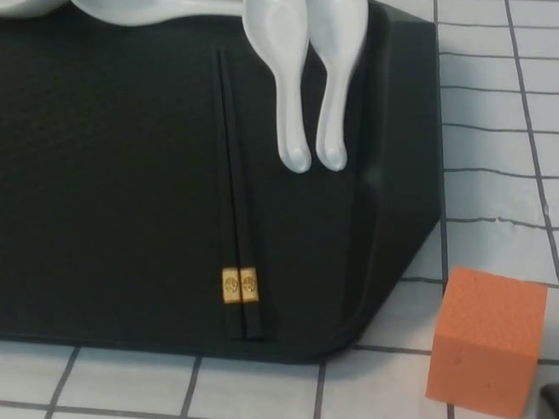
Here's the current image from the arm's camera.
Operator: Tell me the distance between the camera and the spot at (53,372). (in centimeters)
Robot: around 28.2 cm
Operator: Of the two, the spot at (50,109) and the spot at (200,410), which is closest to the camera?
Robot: the spot at (200,410)
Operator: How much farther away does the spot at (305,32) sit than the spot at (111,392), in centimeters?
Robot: around 15.6 cm
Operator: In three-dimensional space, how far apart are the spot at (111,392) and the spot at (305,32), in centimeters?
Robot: around 23.7 cm
